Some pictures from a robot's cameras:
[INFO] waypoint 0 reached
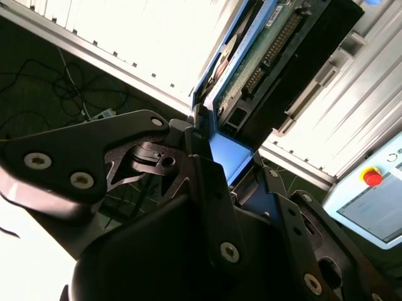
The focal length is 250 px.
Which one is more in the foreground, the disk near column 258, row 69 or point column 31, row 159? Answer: point column 31, row 159
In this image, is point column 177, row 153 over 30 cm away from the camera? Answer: no
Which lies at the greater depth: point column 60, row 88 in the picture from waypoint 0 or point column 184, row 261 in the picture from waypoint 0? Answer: point column 60, row 88 in the picture from waypoint 0
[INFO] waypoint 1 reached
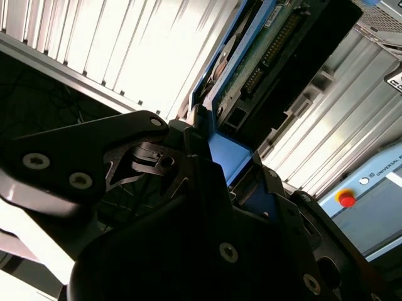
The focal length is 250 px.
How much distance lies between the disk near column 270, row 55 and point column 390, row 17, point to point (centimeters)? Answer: 24.2
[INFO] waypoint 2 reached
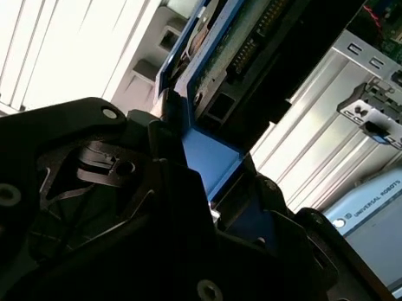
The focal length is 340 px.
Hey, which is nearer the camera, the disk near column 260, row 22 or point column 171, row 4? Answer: disk near column 260, row 22
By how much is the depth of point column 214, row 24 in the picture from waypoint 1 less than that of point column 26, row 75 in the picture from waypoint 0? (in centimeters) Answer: 94.9
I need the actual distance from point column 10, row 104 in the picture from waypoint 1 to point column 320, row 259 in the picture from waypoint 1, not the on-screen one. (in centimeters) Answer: 180.3
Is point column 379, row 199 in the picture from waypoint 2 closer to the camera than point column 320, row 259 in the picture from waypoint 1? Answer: no
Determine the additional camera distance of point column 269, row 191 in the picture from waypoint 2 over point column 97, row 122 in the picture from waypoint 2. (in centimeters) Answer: 2.7
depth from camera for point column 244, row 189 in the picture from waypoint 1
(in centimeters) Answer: 13.1
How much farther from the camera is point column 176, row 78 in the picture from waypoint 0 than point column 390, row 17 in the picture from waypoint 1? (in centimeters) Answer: 20.8
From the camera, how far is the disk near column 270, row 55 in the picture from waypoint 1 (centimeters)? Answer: 11.9
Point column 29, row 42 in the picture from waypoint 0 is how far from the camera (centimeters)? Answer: 128.4
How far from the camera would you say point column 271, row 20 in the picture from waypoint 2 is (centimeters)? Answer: 12.3
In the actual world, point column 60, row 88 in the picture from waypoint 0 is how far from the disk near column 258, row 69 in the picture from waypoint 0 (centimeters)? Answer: 153.6
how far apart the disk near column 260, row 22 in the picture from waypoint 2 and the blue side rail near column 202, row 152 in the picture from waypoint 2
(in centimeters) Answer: 5.2
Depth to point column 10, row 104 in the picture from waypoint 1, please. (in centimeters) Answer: 144.3
